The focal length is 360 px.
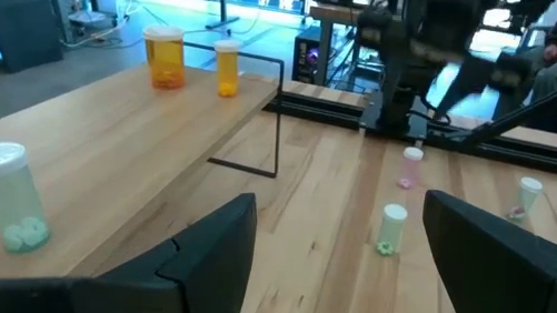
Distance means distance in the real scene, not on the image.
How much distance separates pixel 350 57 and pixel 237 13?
83.90 inches

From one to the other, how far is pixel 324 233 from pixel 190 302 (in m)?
0.407

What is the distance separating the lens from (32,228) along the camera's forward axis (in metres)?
0.225

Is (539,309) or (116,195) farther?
(116,195)

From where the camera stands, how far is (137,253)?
0.418 meters

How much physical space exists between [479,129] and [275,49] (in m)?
3.185

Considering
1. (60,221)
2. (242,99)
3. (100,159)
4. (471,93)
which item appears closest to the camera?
(60,221)

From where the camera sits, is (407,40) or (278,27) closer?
(407,40)

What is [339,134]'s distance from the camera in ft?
2.251

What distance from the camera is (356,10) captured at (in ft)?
6.185

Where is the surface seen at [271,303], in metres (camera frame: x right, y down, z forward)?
(-0.006, 0.149, 0.370)

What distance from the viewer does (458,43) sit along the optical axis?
0.347 meters

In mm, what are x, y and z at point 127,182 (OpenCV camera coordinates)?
(-116, 20, 287)

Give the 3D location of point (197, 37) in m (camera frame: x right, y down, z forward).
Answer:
(-0.851, -1.269, 3.848)

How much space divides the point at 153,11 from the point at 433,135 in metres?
4.737

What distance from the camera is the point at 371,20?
385 mm

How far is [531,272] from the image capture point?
2.33 inches

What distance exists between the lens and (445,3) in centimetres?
33.2

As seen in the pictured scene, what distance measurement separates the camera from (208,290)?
0.231ft

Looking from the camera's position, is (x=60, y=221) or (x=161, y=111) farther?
(x=161, y=111)

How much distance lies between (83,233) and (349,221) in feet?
1.075

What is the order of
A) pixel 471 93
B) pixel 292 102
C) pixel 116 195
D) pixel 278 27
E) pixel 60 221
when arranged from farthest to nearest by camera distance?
1. pixel 278 27
2. pixel 292 102
3. pixel 471 93
4. pixel 116 195
5. pixel 60 221

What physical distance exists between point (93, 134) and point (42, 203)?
100 millimetres
